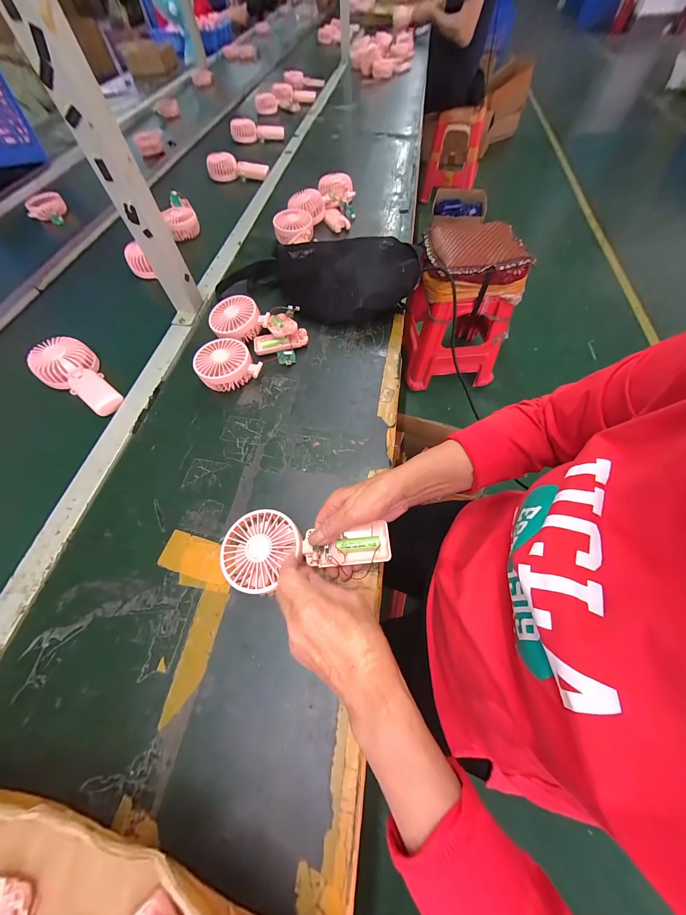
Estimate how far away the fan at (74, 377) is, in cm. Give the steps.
Endpoints: (32, 348), (123, 401)
Actual span ≈ 16.9 cm
Span in the image = √((123 - 32)² + (401 - 348)²) = 105 px
Focal length ≈ 290 px
Depth = focal length · actual span / span in the image = 290 · 16.9 / 105 = 46.7 cm
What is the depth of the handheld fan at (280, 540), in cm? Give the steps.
Endpoints: (220, 567), (386, 522)
Actual span ≈ 19.6 cm
Span in the image = √((386 - 220)² + (567 - 522)²) = 172 px
Depth = focal length · actual span / span in the image = 290 · 19.6 / 172 = 33.0 cm
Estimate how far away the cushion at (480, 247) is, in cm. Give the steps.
Endpoints: (425, 249), (535, 259)
Actual span ≈ 38.9 cm
Span in the image = √((535 - 425)² + (259 - 249)²) = 110 px
Depth = focal length · actual span / span in the image = 290 · 38.9 / 110 = 102.6 cm
